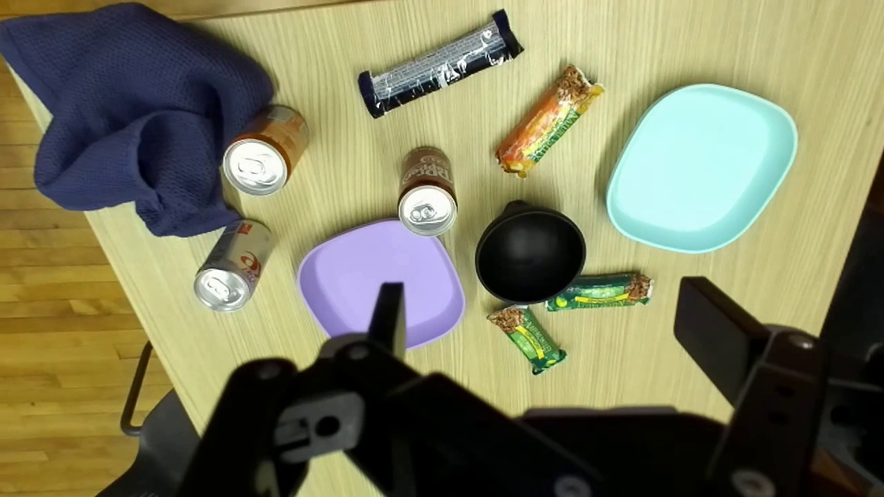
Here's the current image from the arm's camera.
Checking the turquoise plate at (701, 170) against the orange can at (266, 152), the one with less depth is the orange can.
Checking the black bowl at (530, 255) against the orange-wrapped bar at (549, 121), the one with less depth is the orange-wrapped bar.
A grasp on the silver can at (235, 263) requires a jaw opening of about 54 mm.
The estimated distance from the silver can at (235, 263) to the Dr Pepper can at (427, 187) is 211 mm.
The orange-wrapped bar at (549, 121) measures 41 mm across.
The object referred to as the orange-wrapped bar at (549, 121) is roughly 119 mm long.
